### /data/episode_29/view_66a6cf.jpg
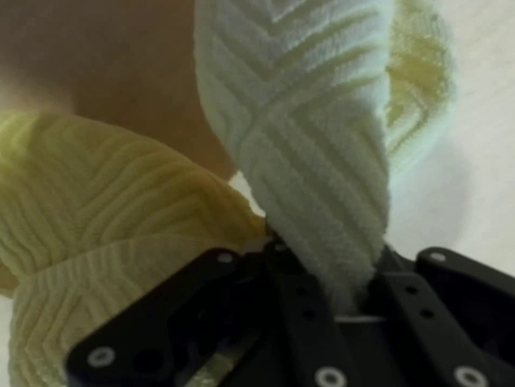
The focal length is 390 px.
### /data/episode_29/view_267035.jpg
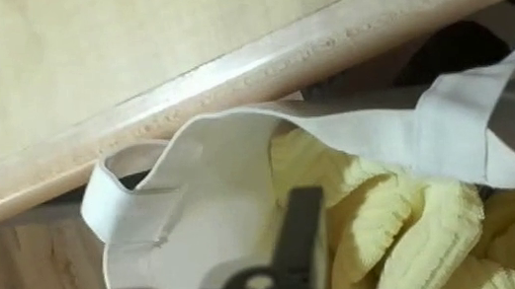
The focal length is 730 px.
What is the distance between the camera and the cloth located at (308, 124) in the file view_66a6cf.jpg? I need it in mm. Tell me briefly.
116 mm or so.
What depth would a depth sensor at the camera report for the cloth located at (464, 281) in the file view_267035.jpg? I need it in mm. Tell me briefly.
Around 428 mm.
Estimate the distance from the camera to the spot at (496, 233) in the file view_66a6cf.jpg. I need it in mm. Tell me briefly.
Approximately 370 mm.
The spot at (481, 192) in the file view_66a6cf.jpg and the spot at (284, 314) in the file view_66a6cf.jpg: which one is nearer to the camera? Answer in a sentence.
Pretty sure it's the spot at (284, 314) in the file view_66a6cf.jpg.
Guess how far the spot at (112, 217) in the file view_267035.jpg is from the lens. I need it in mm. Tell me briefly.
346 mm or so.
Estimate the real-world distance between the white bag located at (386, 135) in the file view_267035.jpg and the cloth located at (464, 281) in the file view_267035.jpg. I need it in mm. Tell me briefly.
About 169 mm apart.
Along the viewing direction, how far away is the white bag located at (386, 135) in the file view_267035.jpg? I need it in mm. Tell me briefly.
Close to 302 mm.
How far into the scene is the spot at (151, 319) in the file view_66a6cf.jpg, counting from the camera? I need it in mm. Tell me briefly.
Approximately 92 mm.
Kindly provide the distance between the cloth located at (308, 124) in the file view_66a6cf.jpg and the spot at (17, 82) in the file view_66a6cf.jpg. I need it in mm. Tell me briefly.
About 175 mm apart.
